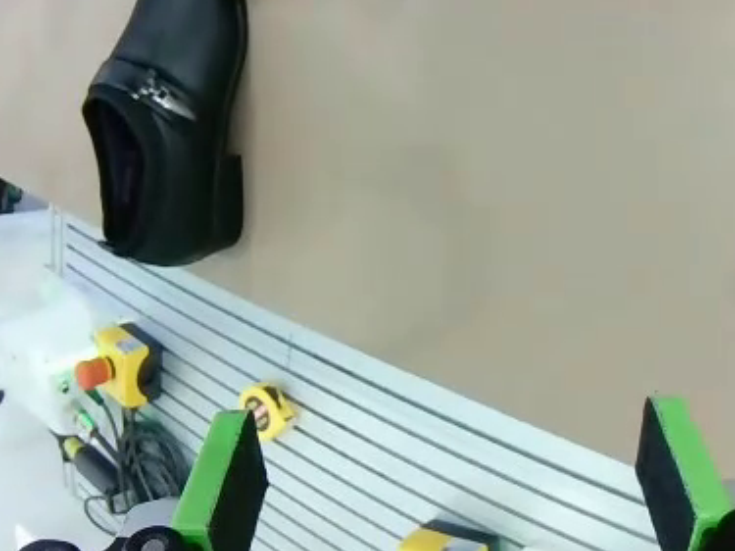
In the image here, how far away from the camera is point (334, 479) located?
722 millimetres

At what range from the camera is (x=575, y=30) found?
1.113 feet

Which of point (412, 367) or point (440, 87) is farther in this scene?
point (412, 367)

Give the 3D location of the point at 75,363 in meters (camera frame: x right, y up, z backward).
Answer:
(-0.399, -0.124, -0.910)

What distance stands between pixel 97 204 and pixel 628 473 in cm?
53.3

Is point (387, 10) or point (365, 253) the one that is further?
point (365, 253)

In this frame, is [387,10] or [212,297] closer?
[387,10]

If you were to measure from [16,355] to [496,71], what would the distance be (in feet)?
2.490

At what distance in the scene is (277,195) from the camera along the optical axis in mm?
496

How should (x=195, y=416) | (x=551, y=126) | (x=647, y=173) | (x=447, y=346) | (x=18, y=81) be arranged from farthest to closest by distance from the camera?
1. (x=195, y=416)
2. (x=18, y=81)
3. (x=447, y=346)
4. (x=551, y=126)
5. (x=647, y=173)

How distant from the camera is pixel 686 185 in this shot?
0.319 metres

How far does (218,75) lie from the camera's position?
1.559 feet

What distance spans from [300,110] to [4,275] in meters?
1.819

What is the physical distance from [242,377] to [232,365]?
0.064ft

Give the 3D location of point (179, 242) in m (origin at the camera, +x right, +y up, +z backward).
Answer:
(-0.131, 0.022, -0.481)

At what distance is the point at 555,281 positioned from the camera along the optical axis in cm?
37.5

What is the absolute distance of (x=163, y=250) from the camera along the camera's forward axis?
0.479 m

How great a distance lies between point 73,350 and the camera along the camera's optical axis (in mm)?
914

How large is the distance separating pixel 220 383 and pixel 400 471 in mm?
258

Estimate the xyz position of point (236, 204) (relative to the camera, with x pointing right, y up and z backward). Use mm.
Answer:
(-96, 50, -511)

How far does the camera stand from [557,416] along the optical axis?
391 millimetres

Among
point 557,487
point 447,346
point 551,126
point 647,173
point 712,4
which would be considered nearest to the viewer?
point 712,4

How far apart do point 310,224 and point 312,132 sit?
0.205 feet
